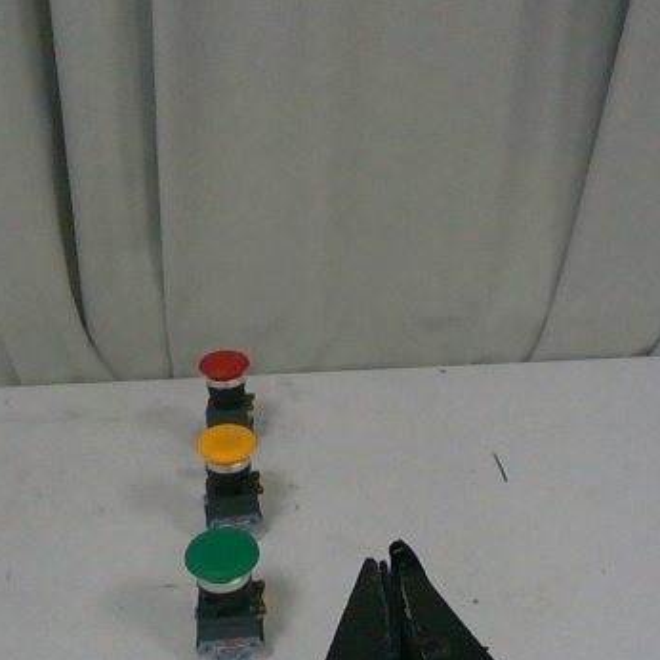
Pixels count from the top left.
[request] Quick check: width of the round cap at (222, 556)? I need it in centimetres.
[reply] 3.7cm
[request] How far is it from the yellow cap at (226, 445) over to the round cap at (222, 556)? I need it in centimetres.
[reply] 10.6cm
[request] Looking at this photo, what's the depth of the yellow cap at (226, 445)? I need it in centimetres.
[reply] 47.7cm
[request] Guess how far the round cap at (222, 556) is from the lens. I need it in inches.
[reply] 15.1in
